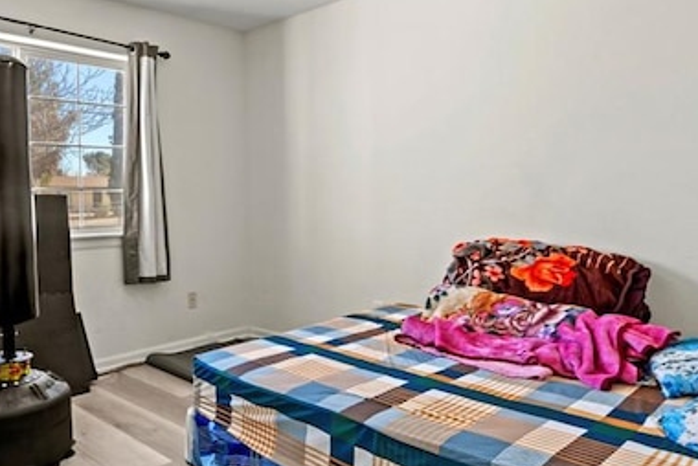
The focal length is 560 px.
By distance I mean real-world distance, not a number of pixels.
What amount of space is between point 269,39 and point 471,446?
341 centimetres

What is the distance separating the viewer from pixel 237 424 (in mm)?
2002

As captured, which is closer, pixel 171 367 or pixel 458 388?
pixel 458 388

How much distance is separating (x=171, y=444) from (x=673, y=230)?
2396 mm

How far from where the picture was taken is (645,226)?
2.74 meters

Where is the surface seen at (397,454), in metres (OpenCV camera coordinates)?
(0.12, 0.61, 1.61)

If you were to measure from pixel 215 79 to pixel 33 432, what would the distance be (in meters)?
2.80

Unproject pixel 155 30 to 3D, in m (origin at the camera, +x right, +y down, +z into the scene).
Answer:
(-1.35, -1.40, 3.69)

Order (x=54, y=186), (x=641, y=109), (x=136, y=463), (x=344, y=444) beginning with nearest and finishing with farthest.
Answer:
(x=344, y=444) → (x=136, y=463) → (x=641, y=109) → (x=54, y=186)

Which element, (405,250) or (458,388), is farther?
(405,250)

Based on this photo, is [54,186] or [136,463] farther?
[54,186]

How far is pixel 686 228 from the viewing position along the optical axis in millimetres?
2640

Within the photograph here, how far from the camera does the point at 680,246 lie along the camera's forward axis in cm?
266

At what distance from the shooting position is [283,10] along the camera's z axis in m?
3.82

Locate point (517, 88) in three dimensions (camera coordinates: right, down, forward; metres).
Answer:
(0.85, -0.76, 3.05)

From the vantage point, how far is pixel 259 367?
2122 mm

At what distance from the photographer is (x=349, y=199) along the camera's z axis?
3753 millimetres

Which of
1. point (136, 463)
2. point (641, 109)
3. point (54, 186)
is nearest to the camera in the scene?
point (136, 463)

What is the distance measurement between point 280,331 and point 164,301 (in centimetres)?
90

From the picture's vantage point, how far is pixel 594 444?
158 centimetres

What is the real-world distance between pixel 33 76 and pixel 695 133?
3427 mm

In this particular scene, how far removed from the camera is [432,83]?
3.34m

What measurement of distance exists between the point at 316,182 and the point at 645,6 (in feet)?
6.84
